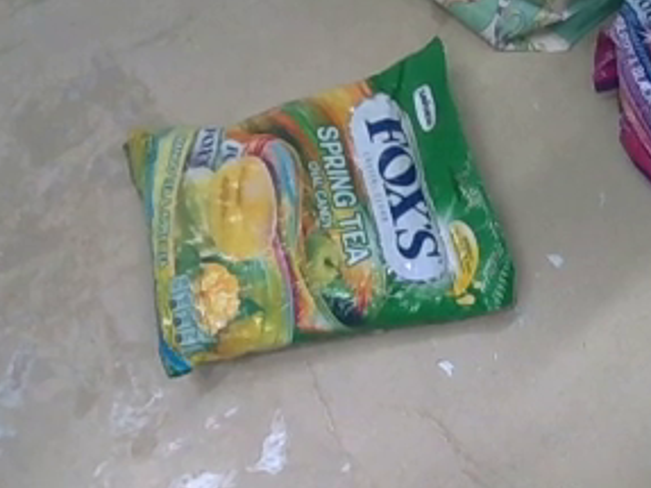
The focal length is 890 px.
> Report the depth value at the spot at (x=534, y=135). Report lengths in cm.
~43.8 centimetres
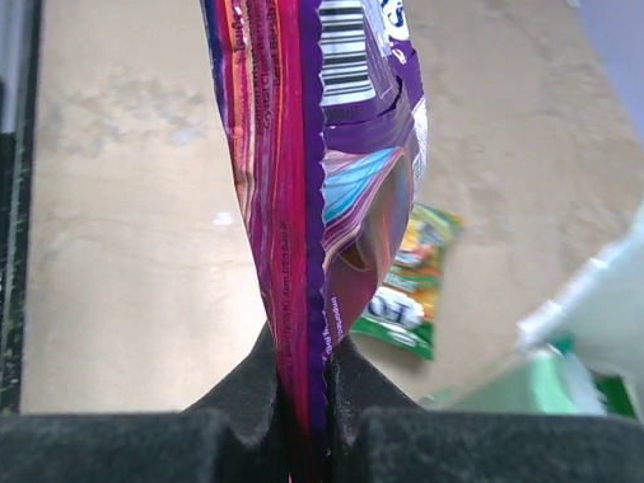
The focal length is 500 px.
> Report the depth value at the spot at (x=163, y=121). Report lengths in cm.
~53.9 centimetres
